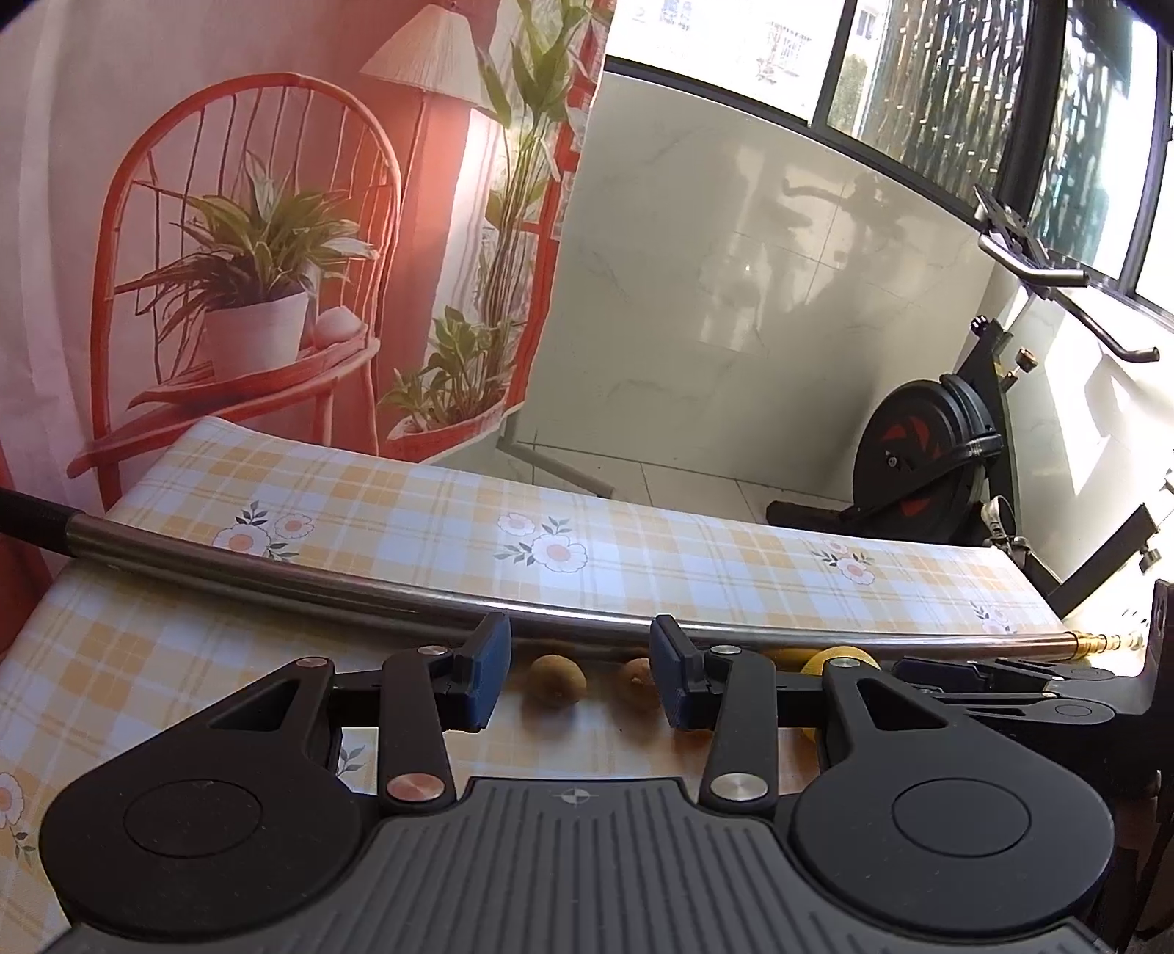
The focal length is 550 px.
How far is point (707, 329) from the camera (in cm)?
131.8
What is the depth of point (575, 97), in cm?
82.3
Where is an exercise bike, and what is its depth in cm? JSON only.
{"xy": [935, 455], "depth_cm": 108.7}
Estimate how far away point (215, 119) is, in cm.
32.6
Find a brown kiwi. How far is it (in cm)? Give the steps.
Location: (556, 684)
Edge pixels: (526, 681), (585, 681)
Size in the image = 585 − 526 = 59 px
Real size ≈ 2.9 cm
Distance = focal length × real size ÷ size in the image = 550 × 2.9 ÷ 59 = 27.0 cm
